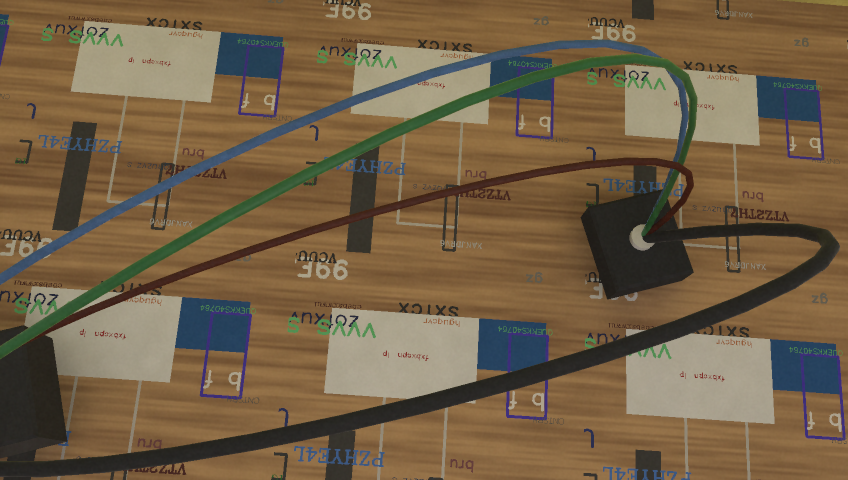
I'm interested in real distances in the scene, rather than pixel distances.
d(pixel <109, 28>, pixel <698, 92>) - 42 cm
camera depth of pixel <109, 28> - 60 cm
real distance pixel <333, 421> to pixel <24, 444> - 24 cm
3D dist pixel <657, 431> to pixel <523, 457> - 9 cm
depth of pixel <333, 421> - 34 cm
pixel <24, 444> observed depth - 49 cm
